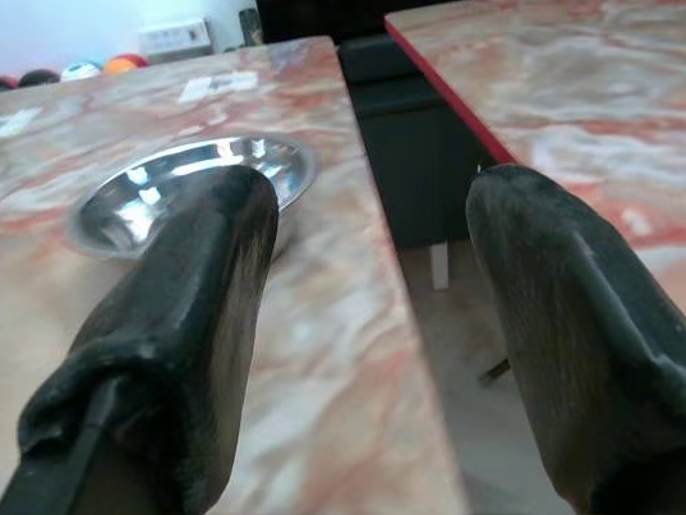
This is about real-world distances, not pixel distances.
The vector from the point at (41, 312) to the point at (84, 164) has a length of 244 mm.
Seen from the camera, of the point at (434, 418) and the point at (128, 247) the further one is the point at (128, 247).
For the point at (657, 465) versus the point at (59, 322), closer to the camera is the point at (657, 465).
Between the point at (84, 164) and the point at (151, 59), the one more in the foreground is the point at (84, 164).
